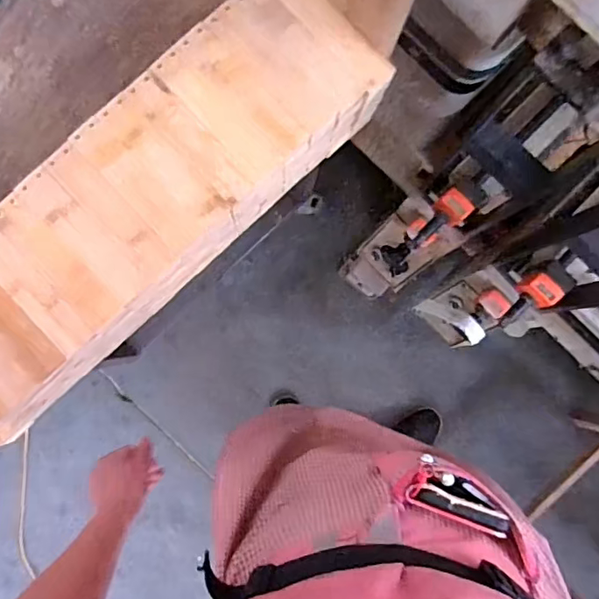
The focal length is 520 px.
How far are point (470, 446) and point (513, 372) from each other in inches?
8.50

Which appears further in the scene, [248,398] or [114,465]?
[248,398]

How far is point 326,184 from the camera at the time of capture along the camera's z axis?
52.33 inches

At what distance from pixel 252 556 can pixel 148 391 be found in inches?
39.48

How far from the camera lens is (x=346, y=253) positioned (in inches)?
53.49

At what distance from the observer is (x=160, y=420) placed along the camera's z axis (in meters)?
1.394

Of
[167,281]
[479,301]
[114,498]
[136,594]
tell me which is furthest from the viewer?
[136,594]

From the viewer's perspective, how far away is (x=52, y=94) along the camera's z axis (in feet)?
2.470

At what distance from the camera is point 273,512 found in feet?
1.688

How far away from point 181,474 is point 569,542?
3.279ft

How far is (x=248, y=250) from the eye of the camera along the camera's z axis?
135.0cm

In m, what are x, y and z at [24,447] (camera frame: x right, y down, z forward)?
(-0.725, 0.392, 1.326)

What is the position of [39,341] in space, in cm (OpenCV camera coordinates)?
(-29.0, 4.7, 56.5)

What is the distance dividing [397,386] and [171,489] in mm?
676

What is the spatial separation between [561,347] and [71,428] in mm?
1280

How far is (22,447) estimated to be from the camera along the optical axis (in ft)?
4.350

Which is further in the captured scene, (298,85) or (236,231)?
(236,231)

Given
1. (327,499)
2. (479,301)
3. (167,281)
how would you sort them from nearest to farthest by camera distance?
(327,499)
(167,281)
(479,301)

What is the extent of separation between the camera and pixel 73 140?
0.592m

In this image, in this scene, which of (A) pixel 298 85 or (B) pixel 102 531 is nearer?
(B) pixel 102 531

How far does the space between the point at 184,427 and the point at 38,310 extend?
898 millimetres

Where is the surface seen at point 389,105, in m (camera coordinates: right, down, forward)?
(0.182, -0.399, 1.100)

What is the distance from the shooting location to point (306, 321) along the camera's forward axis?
138.6 centimetres
